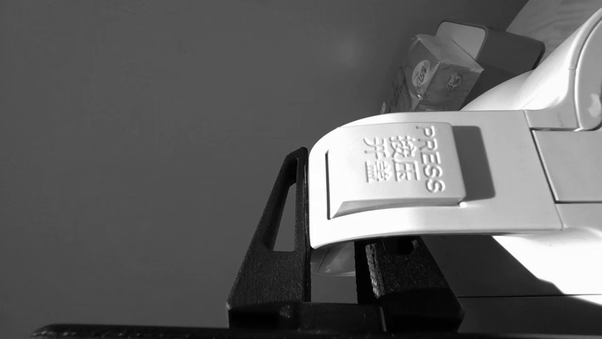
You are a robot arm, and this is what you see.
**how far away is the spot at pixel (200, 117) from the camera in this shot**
about 48.1 cm

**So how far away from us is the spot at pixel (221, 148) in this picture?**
about 49.8 cm

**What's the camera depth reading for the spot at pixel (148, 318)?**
about 53.6 cm

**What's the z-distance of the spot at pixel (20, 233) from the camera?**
about 47.3 cm

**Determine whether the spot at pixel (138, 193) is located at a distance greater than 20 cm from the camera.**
yes

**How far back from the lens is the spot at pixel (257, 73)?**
about 48.2 cm

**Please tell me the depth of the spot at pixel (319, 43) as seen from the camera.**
about 48.9 cm

